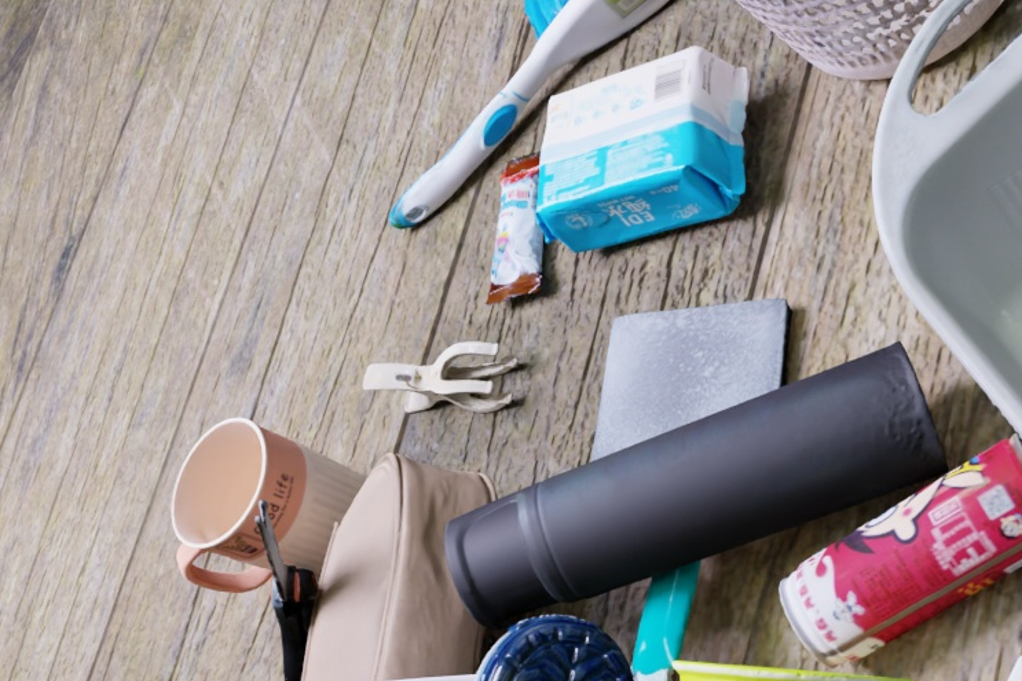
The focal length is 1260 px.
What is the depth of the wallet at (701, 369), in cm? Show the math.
Edge pixels: (590, 459), (785, 301)
Actual size across the view ≈ 14.2 cm
Size in the image = √((785 − 590)² + (459 − 301)²) = 251 px
Distance from the camera = focal length × actual size / size in the image = 1260 × 14.2 / 251 = 71.3 cm
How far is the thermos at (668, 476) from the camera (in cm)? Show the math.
Edge pixels: (456, 589), (928, 406)
Actual size across the view ≈ 25.3 cm
Size in the image = √((928 − 456)² + (589 − 406)²) = 506 px
Distance from the camera = focal length × actual size / size in the image = 1260 × 25.3 / 506 = 63.0 cm
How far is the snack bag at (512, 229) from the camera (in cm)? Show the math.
Edge pixels: (529, 156), (513, 298)
Actual size across the view ≈ 9.4 cm
Size in the image = √((529 − 513)² + (298 − 156)²) = 143 px
Distance from the camera = focal length × actual size / size in the image = 1260 × 9.4 / 143 = 82.8 cm
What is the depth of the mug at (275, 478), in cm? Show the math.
Edge pixels: (289, 438), (216, 591)
Actual size across the view ≈ 10.8 cm
Size in the image = √((289 − 216)² + (591 − 438)²) = 170 px
Distance from the camera = focal length × actual size / size in the image = 1260 × 10.8 / 170 = 80.0 cm
